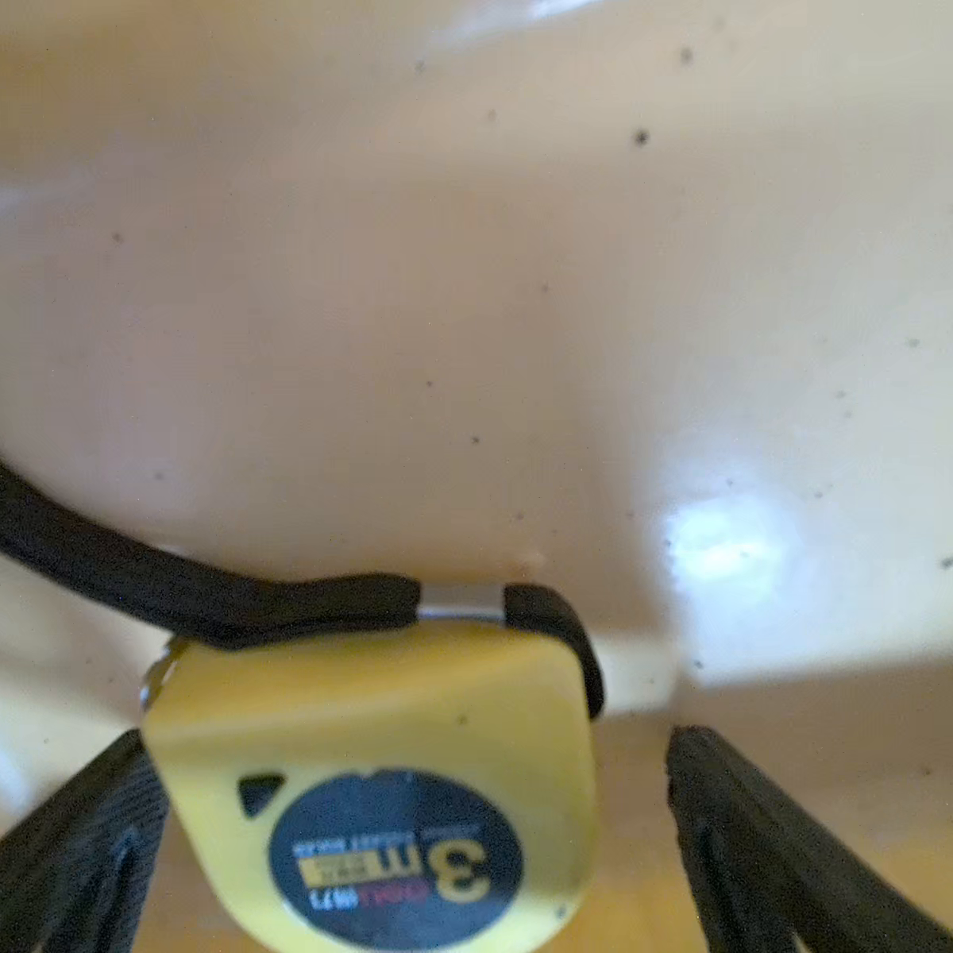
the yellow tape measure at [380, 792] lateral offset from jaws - 0.3 cm to the left.
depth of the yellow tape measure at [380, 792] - 7.5 cm.
